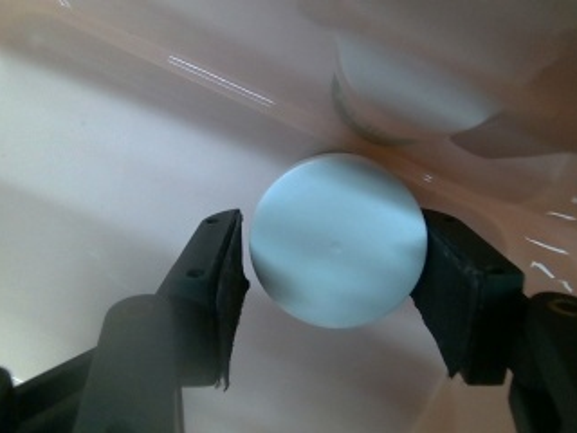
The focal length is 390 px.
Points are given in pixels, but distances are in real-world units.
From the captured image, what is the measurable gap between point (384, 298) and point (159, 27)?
0.388 feet

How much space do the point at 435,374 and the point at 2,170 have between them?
0.185 m

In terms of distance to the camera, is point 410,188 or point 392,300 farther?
point 410,188

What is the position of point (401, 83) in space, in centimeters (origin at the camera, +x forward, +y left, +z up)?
(13.3, -3.8, 4.5)

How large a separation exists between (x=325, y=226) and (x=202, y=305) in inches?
1.06

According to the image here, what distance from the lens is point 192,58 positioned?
0.447 ft

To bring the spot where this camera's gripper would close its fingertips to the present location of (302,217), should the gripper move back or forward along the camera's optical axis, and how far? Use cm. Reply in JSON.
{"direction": "back", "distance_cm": 3.6}

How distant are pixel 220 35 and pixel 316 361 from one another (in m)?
0.126

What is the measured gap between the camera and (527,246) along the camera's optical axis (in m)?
0.141

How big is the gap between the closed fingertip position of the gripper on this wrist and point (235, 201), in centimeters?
4.6

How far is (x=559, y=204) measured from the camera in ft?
0.451

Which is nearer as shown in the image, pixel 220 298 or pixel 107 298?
pixel 220 298

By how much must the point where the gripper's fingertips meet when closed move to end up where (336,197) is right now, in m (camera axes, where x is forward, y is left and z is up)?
(-0.036, 0.000, 0.010)

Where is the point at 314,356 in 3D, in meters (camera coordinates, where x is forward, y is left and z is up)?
(0.155, -0.010, -0.055)

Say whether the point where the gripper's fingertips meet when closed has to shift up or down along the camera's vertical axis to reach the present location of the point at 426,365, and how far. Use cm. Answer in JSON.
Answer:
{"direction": "down", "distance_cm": 5.2}

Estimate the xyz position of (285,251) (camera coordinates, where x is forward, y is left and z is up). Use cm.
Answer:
(7.7, 0.1, -0.7)

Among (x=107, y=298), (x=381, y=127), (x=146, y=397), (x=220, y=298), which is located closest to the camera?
(x=146, y=397)

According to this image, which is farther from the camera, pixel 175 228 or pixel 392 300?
pixel 175 228

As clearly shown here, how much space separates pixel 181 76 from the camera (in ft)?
0.452

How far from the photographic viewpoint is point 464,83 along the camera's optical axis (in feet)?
0.431

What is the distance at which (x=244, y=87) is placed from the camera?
137 mm

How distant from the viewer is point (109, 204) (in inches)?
5.85

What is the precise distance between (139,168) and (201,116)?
30 mm

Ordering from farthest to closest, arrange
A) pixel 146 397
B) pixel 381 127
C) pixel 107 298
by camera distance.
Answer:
pixel 107 298, pixel 381 127, pixel 146 397

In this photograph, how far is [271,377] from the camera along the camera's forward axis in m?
0.158

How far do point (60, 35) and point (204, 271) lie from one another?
0.387ft

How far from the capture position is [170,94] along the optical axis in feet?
0.457
